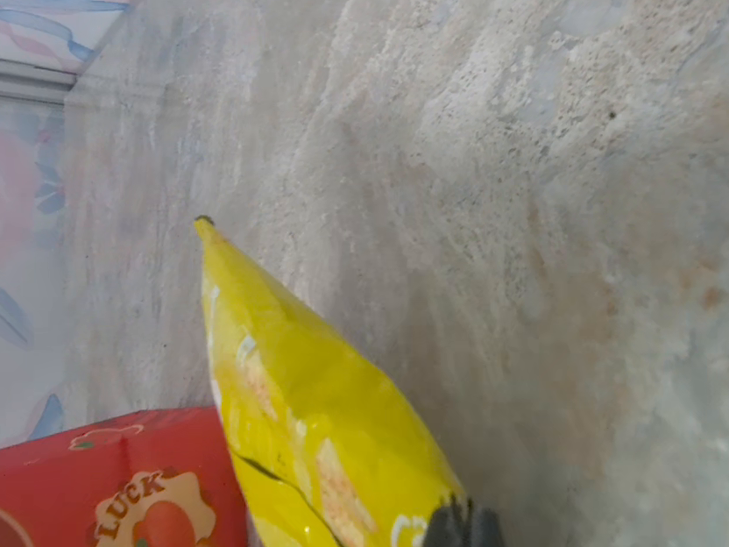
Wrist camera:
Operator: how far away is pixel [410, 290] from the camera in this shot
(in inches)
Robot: about 8.3in
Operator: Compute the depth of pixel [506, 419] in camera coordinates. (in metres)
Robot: about 0.176m
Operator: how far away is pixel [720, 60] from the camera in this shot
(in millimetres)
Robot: about 119mm
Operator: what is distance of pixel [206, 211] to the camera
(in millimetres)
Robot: about 356mm
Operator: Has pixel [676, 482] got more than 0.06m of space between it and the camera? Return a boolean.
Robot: true
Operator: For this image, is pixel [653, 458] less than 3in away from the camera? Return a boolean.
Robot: false
